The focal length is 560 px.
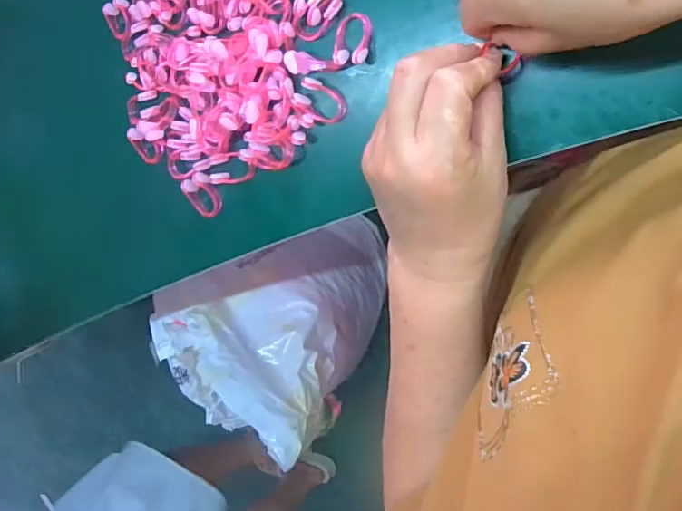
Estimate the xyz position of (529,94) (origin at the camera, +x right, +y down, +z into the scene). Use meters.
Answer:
(0.108, -0.099, 0.311)

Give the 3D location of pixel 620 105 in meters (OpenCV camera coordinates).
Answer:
(0.156, -0.090, 0.284)

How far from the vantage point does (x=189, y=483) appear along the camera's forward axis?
3.096 feet

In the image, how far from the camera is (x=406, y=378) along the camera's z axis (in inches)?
14.32

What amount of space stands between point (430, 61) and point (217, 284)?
698 millimetres

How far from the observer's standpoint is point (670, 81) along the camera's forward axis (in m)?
0.267

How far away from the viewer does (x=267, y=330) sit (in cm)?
89.3

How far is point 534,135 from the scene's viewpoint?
315 millimetres

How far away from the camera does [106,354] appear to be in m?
1.937

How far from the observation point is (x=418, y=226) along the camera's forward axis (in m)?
0.294

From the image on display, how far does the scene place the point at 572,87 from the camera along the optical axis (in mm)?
296

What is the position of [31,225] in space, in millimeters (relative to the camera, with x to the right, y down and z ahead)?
(-356, -36, 555)

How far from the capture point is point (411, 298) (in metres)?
0.337
